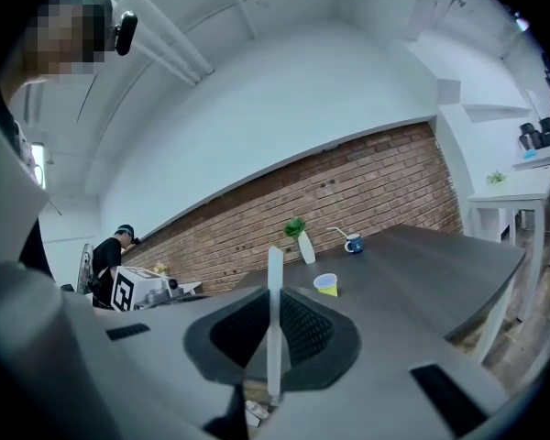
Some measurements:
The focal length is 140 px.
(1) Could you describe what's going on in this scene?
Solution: A wide-angle camera looks across a dark table holding a few small items in a bright room with white walls and a strip of brick. On the left, a person dressed in black stands beside a white box-like object with a black-and-white marker pattern. Part of another person is visible at the upper left, and the gripper is in the foreground.
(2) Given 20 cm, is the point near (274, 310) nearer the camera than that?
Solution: Yes.
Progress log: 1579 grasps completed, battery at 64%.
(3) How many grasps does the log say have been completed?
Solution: 1579 grasps
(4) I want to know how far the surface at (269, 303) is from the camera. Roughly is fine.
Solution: 10 cm.
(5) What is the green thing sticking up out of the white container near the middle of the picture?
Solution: A leafy plant
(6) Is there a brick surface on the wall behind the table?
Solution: Yes, a band of reddish-brown brick runs along the wall.
